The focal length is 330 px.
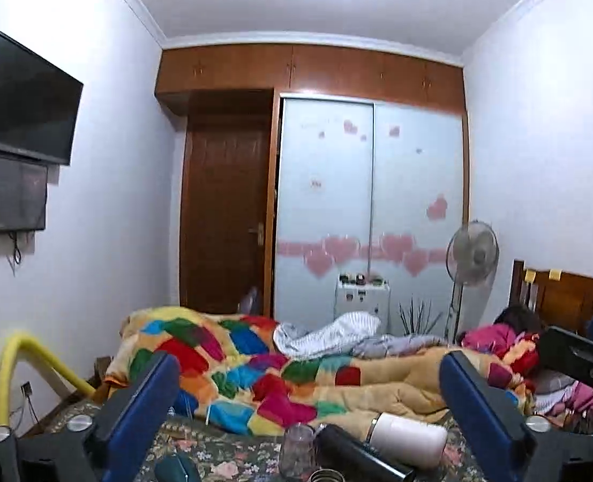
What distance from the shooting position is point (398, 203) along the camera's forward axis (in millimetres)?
2419

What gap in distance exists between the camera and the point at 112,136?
6.062ft

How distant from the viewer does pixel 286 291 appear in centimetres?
245.7

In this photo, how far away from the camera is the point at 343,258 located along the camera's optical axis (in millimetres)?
2443

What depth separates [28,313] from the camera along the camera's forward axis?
1099 mm

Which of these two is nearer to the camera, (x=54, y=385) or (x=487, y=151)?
(x=54, y=385)

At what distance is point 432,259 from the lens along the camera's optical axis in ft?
7.926

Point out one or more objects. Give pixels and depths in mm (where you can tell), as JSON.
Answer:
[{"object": "colourful quilt", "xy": [254, 373], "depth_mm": 1019}, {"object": "black flask", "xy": [362, 463], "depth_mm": 437}, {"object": "white cup", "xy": [408, 440], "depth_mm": 467}, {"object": "clear glass", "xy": [298, 450]}]

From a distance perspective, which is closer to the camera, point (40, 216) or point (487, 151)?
point (40, 216)

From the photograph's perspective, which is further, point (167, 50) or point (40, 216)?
point (167, 50)

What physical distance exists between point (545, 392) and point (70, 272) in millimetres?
2300

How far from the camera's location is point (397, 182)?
2.414m

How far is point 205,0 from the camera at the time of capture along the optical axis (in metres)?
1.788

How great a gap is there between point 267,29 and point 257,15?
22.2 centimetres

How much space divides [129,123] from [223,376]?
76.33 inches

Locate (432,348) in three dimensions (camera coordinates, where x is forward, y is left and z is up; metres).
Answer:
(1.046, -0.479, -0.374)

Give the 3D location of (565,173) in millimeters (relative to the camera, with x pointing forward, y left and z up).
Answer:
(1231, -1355, 374)

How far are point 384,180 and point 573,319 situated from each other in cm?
167.9
